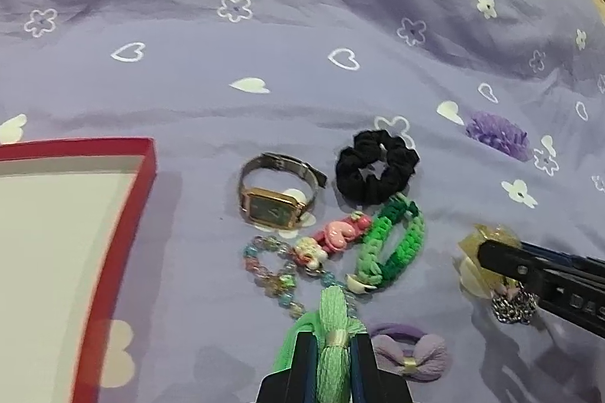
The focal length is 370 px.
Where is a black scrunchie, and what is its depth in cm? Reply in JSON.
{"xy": [377, 165], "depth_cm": 27.2}
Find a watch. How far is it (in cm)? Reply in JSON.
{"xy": [272, 207], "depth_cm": 23.1}
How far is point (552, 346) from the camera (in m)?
0.223
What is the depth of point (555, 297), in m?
0.147
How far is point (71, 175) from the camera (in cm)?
22.2
